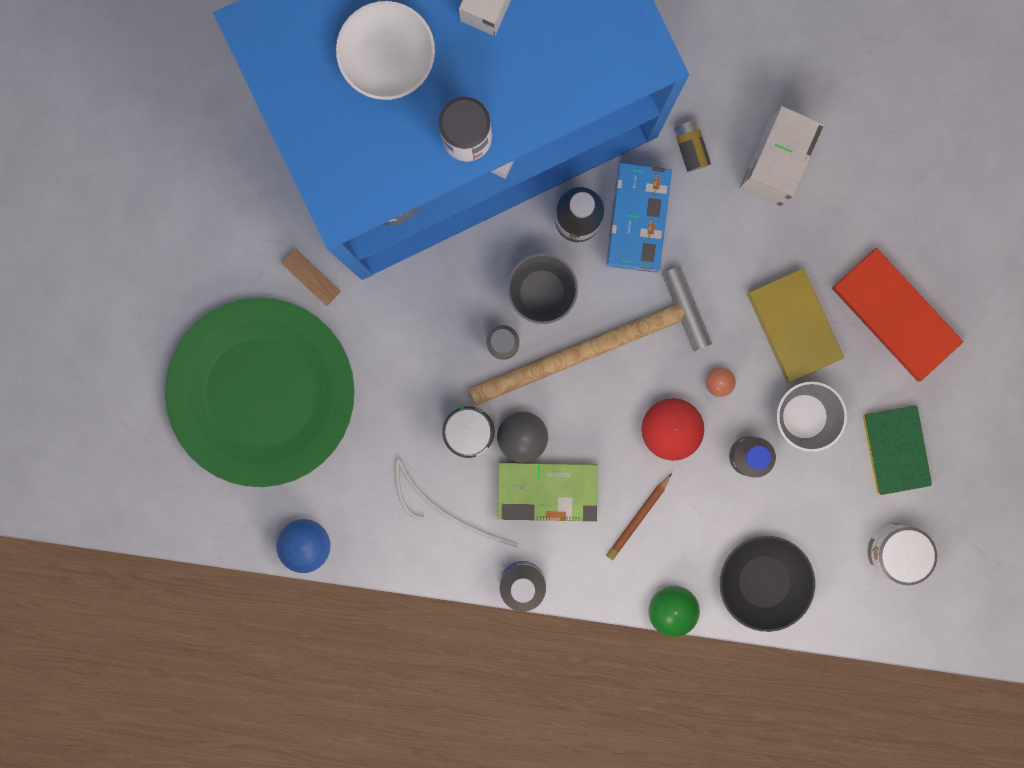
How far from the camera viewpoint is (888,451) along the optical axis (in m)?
3.222

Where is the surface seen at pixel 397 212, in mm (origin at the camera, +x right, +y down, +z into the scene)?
(-122, -183, 2650)

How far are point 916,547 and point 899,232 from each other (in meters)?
0.421

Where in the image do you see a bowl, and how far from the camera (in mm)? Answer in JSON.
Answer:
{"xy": [385, 50], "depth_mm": 2648}

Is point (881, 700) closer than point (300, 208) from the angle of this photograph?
No

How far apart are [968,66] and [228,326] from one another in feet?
3.367

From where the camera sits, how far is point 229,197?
3253 mm

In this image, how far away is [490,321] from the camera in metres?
3.250

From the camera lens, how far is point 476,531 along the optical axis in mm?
3240

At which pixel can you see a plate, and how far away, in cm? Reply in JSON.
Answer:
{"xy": [259, 392], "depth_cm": 324.5}

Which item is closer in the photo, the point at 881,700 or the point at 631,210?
the point at 631,210

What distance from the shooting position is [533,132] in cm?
265.1

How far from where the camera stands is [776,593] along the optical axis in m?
3.241

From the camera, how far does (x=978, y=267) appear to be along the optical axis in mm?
3250

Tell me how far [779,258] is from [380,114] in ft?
2.572

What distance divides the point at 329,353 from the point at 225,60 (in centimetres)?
40.9

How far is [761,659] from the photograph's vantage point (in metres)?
4.066

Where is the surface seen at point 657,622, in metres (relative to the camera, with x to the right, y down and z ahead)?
(0.187, 0.306, 3.190)

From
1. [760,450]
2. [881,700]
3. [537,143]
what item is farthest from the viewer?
[881,700]
